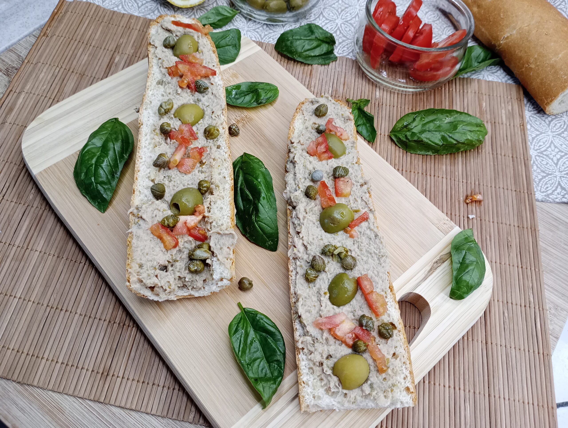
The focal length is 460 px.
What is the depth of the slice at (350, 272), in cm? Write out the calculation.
Endpoints: (328, 96), (354, 408)
Real size ≈ 19.9 cm
Size in the image = √((354 − 328)² + (408 − 96)²) = 313 px
Distance = focal length × real size ÷ size in the image = 460 × 19.9 ÷ 313 = 29.2 cm
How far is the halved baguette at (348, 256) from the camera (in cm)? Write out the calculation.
Endpoints: (328, 95), (354, 409)
Real size ≈ 19.9 cm
Size in the image = √((354 − 328)² + (409 − 95)²) = 315 px
Distance = focal length × real size ÷ size in the image = 460 × 19.9 ÷ 315 = 29.1 cm
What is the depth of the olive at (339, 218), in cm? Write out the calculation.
Endpoints: (320, 225), (352, 211)
Real size ≈ 2.1 cm
Size in the image = √((352 − 320)² + (225 − 211)²) = 35 px
Distance = focal length × real size ÷ size in the image = 460 × 2.1 ÷ 35 = 27.6 cm
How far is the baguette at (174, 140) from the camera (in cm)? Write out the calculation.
Endpoints: (183, 16), (174, 299)
Real size ≈ 19.3 cm
Size in the image = √((183 − 174)² + (299 − 16)²) = 283 px
Distance = focal length × real size ÷ size in the image = 460 × 19.3 ÷ 283 = 31.4 cm
